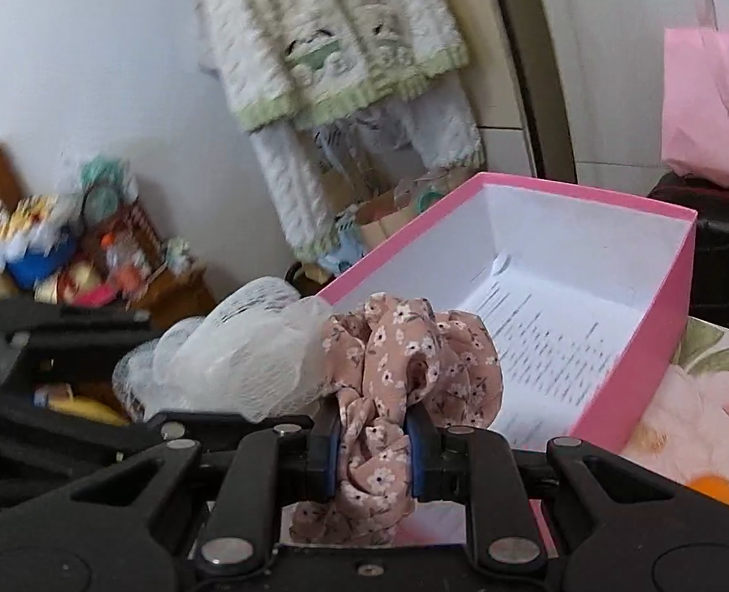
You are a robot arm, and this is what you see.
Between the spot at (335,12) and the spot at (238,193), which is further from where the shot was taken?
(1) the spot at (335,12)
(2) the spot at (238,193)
(2)
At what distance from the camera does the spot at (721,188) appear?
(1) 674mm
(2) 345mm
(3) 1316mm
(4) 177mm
(1)
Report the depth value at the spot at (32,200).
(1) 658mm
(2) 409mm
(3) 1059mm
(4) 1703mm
(3)
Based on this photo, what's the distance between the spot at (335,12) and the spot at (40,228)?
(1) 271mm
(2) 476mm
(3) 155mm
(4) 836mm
(4)
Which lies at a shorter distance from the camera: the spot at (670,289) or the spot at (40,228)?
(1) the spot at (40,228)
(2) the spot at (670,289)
(2)
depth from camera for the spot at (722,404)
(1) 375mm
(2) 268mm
(2)
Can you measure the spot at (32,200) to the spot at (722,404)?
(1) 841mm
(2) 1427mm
(2)
